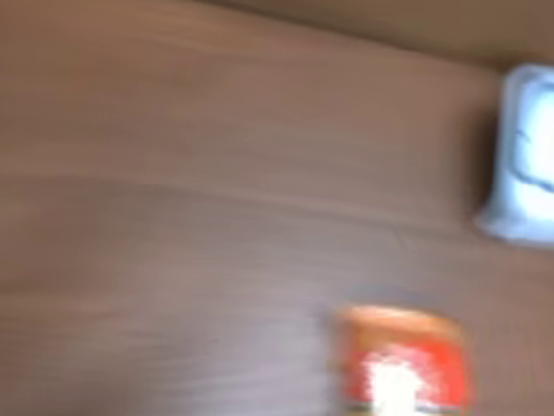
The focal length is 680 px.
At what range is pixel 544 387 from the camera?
540 mm

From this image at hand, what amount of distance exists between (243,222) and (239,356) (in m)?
0.099

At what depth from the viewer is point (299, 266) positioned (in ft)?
1.734

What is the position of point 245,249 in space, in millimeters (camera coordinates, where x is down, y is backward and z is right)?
(31, -524, -22)

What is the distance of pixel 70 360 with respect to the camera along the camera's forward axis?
0.480 metres

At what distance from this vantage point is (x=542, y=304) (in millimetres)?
560

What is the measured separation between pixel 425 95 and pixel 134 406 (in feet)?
1.136

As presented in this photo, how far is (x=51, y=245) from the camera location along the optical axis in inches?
19.63

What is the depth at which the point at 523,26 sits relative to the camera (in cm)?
55.6

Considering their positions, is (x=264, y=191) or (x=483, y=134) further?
(x=483, y=134)

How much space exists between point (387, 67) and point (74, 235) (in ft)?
0.973

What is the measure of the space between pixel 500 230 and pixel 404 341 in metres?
0.129

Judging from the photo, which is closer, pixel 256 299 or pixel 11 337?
pixel 11 337

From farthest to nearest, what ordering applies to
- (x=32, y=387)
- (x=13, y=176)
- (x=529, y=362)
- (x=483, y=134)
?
(x=483, y=134)
(x=529, y=362)
(x=13, y=176)
(x=32, y=387)

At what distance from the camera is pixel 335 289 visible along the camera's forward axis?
1.735ft

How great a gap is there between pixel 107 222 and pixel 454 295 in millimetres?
276

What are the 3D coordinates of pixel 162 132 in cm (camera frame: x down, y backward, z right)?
(-5.9, -53.6, -8.8)

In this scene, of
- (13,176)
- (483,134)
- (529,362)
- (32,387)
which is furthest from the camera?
(483,134)

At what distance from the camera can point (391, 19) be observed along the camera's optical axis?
0.576m

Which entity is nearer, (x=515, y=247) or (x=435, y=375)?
(x=435, y=375)

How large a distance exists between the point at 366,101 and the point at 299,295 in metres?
0.178

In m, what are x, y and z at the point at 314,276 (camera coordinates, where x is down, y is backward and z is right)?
(0.052, -0.529, 0.030)

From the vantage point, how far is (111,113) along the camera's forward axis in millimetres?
533
